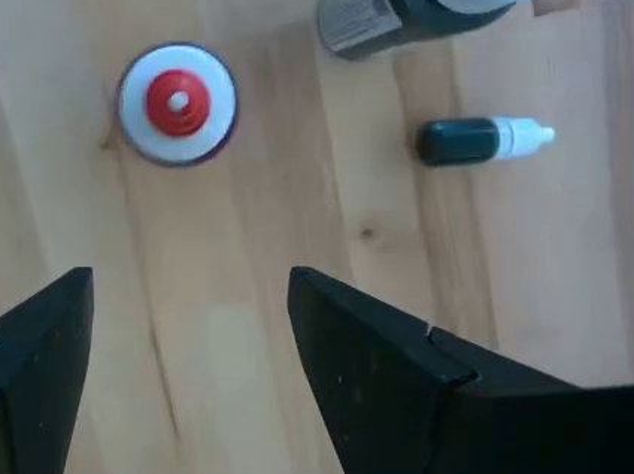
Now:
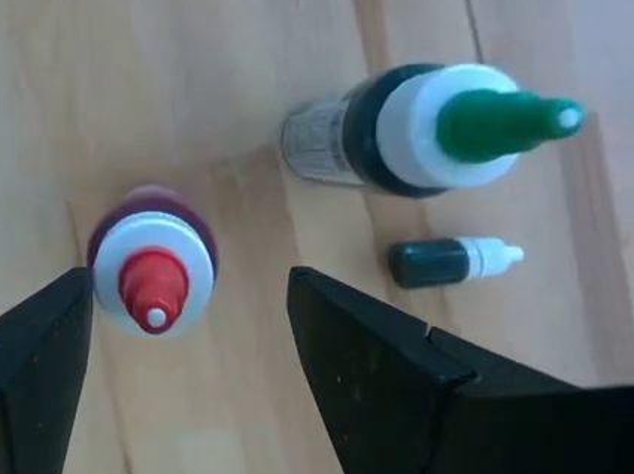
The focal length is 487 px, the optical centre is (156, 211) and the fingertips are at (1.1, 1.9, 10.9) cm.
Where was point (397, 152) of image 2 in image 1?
out of view
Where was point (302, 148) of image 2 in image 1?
[339, 10]
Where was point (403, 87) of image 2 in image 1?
out of view
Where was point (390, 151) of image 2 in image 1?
out of view
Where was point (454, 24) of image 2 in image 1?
out of view
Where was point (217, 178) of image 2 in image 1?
[250, 55]
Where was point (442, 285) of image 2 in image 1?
[468, 164]
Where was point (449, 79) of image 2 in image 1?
out of view
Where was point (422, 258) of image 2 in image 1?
[451, 135]
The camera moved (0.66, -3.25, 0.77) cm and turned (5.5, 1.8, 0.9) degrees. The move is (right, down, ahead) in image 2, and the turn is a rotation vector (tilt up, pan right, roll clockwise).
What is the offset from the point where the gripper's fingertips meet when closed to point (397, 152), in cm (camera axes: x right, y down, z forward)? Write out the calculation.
In image 1: out of view, so can't triangulate
Depth by eye ≈ 11.0 cm
Right of the camera = (x − centre x) × depth ÷ focal length = (397 − 156) × 11.0 ÷ 487 = 5.4 cm
Down from the camera = (y − centre y) × depth ÷ focal length = (152 − 211) × 11.0 ÷ 487 = -1.3 cm
Offset = (right, down, depth) − fingertips = (5.4, -1.3, 11.0) − (1.1, 1.9, 10.9) = (4.3, -3.2, 0.1) cm
Between the fingers? no
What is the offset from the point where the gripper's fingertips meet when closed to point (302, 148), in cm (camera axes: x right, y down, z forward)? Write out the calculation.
In image 1: (339, 10)
Lens distortion: small
Corrected for the turn = (339, 10) rotated by (-5.5, -1.8, -0.9) degrees = (313, 62)
Parallax in y = 62 − 148 = -86 px
Pixels from centre = 62 − 211 = -149 px
Depth = (focal length × move down − pixels from centre × move ahead) ÷ parallax = (487 × (-3.25) − (-149) × 0.77) ÷ (-86) = (-1582.75 − (-114.73)) ÷ (-86) = -1468.02 ÷ (-86) = 17.1 cm
Right of the camera = (x − centre x) × depth ÷ focal length = (302 − 156) × 17.1 ÷ 487 = 5.1 cm
Down from the camera = (y − centre y) × depth ÷ focal length = (148 − 211) × 17.1 ÷ 487 = -2.2 cm
Offset = (right, down, depth) − fingertips = (5.1, -2.2, 17.1) − (1.1, 1.9, 10.9) = (4.0, -4.1, 6.2) cm
Between the fingers? no
